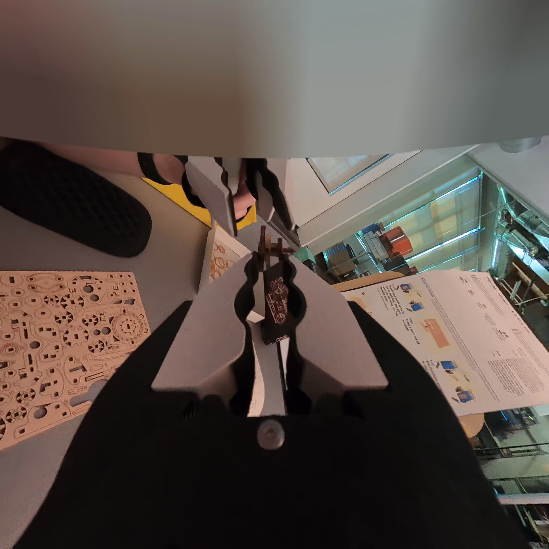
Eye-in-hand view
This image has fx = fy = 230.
The black printed box at pixel <276, 306> appears at a camera distance of 56.0 cm.
A string stretched from the punched plywood parts sheet at pixel <59, 341> to the black printed box at pixel <276, 306> would measure 39.1 cm.
A straight line from pixel <202, 278> to pixel <246, 314> would be 38.4 cm long.
The distance between the camera and the punched plywood parts sheet at pixel <59, 341> comes out to 25.1 cm.
Comparing how far pixel <202, 278> and pixel <190, 529> are from the camera, the farther is pixel <202, 278>.
